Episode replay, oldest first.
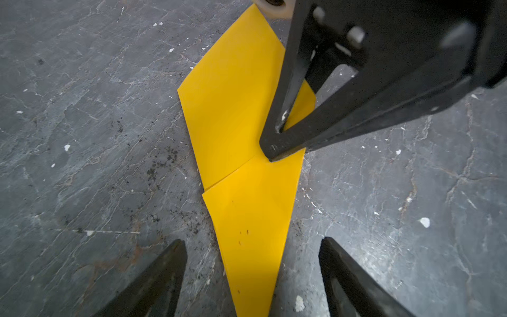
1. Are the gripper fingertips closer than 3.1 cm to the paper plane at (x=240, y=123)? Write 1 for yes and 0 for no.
0
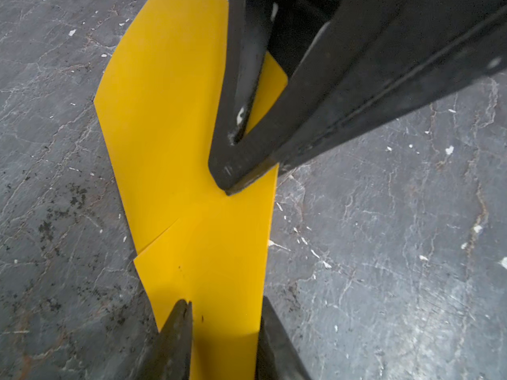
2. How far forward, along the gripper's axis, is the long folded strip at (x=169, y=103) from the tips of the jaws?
About 6.1 cm
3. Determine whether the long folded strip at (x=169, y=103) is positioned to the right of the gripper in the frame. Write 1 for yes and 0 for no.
0
